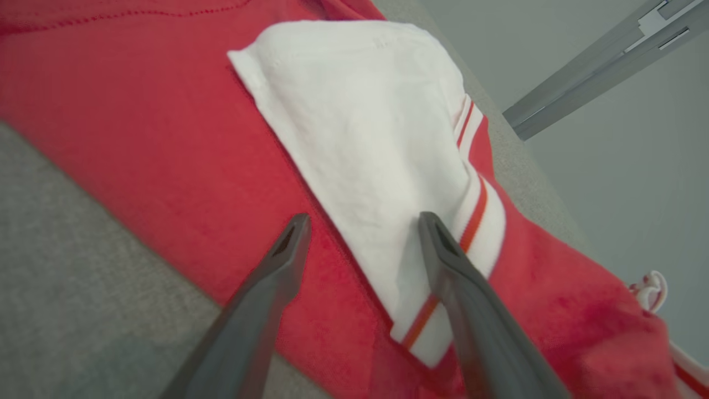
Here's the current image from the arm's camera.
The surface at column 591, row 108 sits 42.9 cm from the camera.
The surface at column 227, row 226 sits 9.3 cm from the camera.
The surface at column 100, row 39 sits 9.3 cm from the camera.
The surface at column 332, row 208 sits 10.8 cm from the camera.
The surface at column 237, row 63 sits 11.5 cm from the camera.
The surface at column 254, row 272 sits 7.7 cm from the camera.
